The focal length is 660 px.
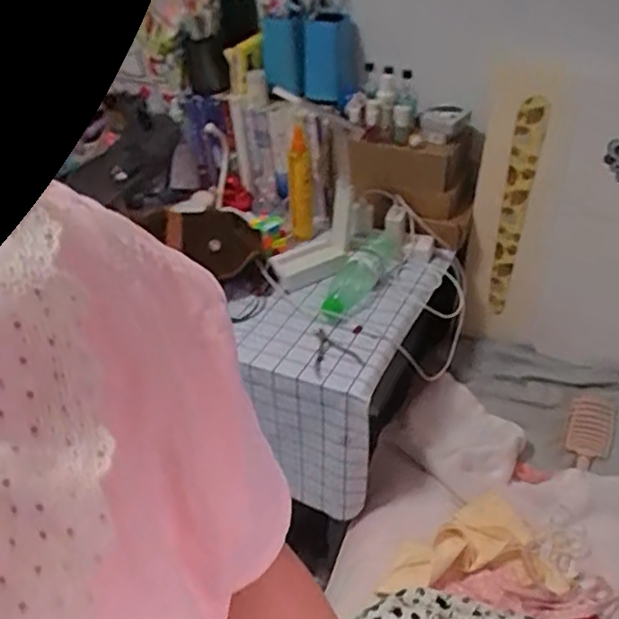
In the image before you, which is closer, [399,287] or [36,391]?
[36,391]

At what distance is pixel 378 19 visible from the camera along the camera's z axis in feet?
3.764

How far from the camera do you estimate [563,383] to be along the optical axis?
120.4 cm

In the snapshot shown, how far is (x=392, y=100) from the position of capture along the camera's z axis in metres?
1.164

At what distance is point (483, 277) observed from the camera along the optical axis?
125.1 cm

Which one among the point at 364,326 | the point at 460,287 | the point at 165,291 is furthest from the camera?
the point at 460,287

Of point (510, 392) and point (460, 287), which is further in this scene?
point (510, 392)

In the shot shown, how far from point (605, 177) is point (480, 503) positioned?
0.630 meters

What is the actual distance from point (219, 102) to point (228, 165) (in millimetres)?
114

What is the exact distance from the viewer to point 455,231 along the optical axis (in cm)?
117.3

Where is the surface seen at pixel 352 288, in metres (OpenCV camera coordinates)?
(0.072, -0.035, 1.101)

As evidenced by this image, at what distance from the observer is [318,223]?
1.251 m

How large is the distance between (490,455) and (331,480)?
0.881ft

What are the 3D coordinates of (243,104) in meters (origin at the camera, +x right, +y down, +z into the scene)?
(-0.121, -0.378, 1.219)

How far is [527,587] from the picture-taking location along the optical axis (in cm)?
89.9

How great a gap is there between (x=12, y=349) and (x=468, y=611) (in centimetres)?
80.4

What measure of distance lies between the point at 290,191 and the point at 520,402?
22.81 inches

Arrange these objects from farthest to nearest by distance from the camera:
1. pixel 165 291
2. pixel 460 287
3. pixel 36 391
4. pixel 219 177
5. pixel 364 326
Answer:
pixel 219 177 → pixel 460 287 → pixel 364 326 → pixel 165 291 → pixel 36 391

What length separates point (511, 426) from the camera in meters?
1.142

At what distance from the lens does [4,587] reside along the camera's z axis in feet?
0.642

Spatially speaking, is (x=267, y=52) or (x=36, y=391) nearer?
(x=36, y=391)

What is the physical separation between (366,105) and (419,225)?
230mm

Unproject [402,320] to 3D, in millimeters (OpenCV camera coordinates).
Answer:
(145, 17, 1021)
